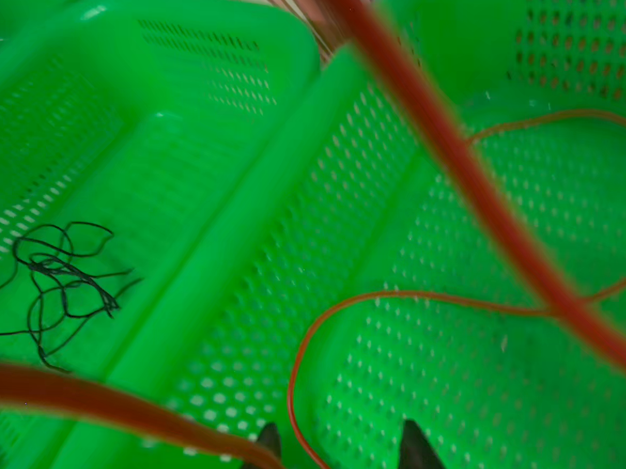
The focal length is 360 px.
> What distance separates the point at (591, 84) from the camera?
Around 8.6 in.
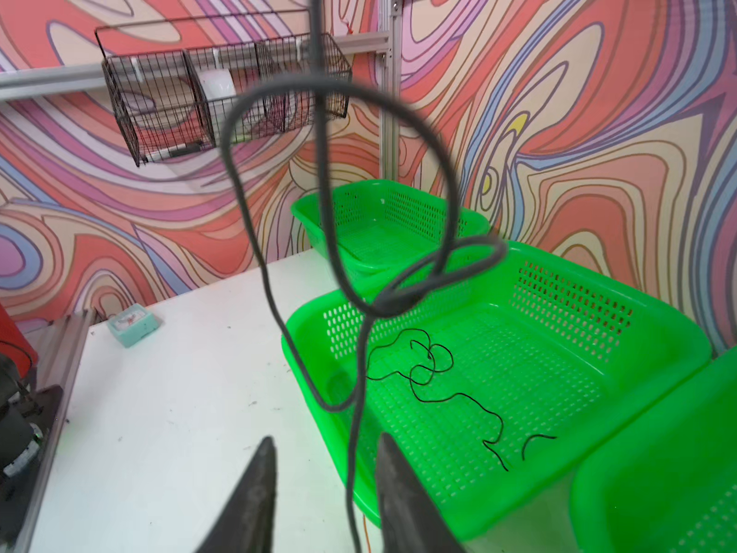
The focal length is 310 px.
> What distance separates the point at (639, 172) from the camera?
Around 17.5 in.
